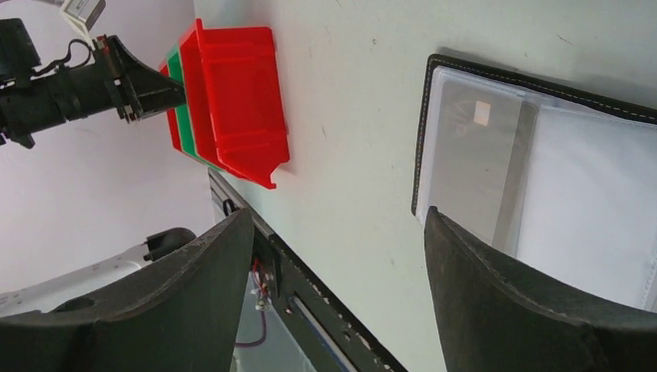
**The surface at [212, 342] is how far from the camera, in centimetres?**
about 10.4 centimetres

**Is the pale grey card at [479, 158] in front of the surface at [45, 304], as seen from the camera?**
yes

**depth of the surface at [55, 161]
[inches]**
about 30.5 inches

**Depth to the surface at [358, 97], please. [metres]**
about 0.325 metres

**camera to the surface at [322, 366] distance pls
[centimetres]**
about 51.5 centimetres

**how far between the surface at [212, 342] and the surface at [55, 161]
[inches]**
about 32.1 inches

